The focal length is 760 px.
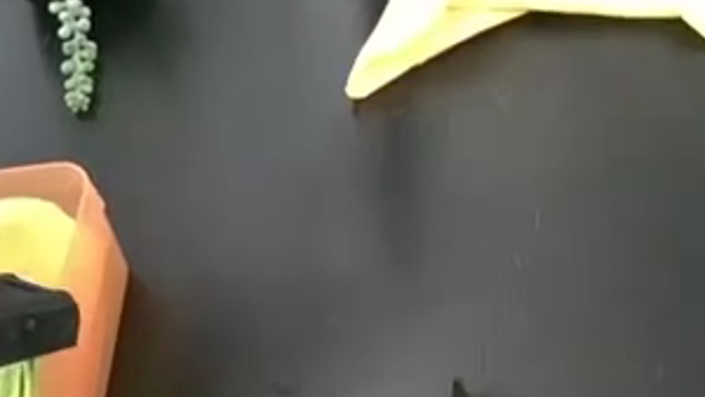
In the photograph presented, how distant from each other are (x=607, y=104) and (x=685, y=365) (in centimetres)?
14.8

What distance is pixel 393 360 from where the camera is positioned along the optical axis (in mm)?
342

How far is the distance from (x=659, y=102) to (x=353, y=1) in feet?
0.640

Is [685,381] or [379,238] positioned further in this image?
[379,238]

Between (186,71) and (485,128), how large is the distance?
0.192m

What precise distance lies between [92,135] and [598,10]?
0.302 metres

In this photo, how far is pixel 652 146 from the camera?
1.276 feet

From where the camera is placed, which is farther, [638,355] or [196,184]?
[196,184]

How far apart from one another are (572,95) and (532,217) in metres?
0.081

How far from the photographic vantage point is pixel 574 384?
322mm

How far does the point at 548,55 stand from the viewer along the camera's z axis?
0.439 meters

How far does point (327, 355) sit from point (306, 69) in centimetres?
19.1

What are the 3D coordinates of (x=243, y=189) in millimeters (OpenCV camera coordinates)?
(-61, -4, 419)

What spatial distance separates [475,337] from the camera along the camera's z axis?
0.342 m

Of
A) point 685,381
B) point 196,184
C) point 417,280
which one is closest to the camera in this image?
point 685,381

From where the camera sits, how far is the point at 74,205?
1.169 feet

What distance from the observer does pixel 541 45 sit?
44.4cm

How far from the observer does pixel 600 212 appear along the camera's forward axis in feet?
1.219

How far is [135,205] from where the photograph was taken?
0.426 metres

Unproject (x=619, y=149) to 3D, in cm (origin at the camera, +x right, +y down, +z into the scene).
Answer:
(13.2, -2.3, 39.2)

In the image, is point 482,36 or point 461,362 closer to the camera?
point 461,362

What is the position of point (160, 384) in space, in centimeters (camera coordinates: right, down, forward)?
(-9.3, 8.9, 35.5)

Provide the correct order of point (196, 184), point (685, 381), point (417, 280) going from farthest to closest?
point (196, 184) → point (417, 280) → point (685, 381)
